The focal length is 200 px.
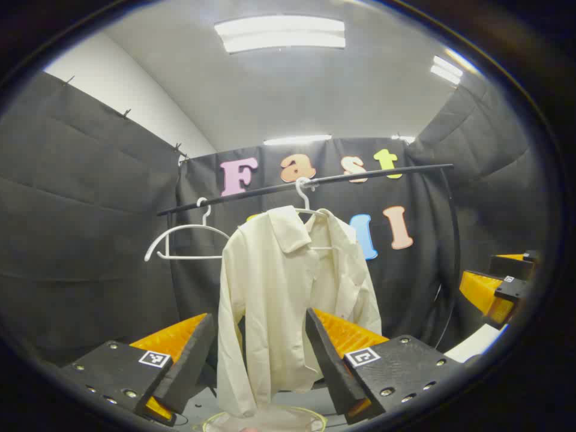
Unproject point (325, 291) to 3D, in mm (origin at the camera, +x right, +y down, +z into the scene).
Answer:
(113, 238, 497)

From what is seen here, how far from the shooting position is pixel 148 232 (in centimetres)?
86.9

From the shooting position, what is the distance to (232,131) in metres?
2.72

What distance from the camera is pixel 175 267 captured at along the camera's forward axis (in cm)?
102.4

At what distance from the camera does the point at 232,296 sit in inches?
13.33

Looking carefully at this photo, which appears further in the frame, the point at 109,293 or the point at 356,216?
the point at 356,216

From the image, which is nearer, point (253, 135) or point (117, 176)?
point (117, 176)

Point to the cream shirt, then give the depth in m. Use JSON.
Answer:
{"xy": [287, 300], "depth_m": 0.369}

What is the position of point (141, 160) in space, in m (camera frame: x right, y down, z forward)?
(-0.907, -0.415, 0.905)

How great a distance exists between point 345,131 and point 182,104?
8.458 ft

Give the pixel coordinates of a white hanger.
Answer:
(306,209)

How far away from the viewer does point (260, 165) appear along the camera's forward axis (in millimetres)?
1341

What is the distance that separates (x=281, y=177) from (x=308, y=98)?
1.84 meters

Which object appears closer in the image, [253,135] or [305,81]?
[305,81]

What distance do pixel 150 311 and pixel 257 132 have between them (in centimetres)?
301.2

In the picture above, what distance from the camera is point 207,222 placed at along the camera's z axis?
119.5cm

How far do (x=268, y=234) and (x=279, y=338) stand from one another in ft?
0.87

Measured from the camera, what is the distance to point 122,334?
0.43 m

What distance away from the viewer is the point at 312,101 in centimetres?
224.0
